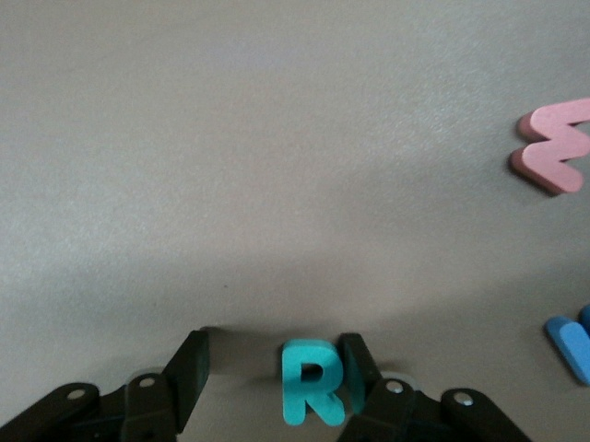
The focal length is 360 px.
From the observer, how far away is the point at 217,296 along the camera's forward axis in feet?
0.499

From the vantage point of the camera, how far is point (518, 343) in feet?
0.482

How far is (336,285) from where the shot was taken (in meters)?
0.149

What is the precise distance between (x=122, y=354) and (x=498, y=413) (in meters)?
0.145

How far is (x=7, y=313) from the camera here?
6.18 inches

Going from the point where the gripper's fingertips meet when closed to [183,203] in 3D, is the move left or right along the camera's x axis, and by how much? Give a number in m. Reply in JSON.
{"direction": "left", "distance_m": 0.038}

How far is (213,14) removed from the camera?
14.7cm

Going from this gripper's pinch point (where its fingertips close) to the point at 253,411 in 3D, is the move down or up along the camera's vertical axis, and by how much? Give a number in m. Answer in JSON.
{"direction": "down", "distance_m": 0.019}

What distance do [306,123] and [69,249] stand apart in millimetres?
116

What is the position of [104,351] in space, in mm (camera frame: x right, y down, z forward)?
(-85, 56, 156)

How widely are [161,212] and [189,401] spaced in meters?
0.076

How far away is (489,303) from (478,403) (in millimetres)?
54

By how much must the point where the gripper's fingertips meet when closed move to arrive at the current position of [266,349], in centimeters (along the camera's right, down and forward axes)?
(-0.3, -0.9, -1.2)

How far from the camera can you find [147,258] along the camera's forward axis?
0.153 m

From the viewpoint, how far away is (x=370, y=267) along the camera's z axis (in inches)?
5.84

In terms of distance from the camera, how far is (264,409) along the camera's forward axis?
0.154 m

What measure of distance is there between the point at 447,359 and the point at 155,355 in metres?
0.125

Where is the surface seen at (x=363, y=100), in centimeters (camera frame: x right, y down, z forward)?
(2.7, -5.1, 14.5)

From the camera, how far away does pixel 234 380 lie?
0.504ft

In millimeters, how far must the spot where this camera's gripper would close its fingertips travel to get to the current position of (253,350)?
17

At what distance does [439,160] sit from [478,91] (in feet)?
0.104

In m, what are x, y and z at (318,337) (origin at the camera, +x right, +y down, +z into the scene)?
(0.009, 0.048, 0.151)
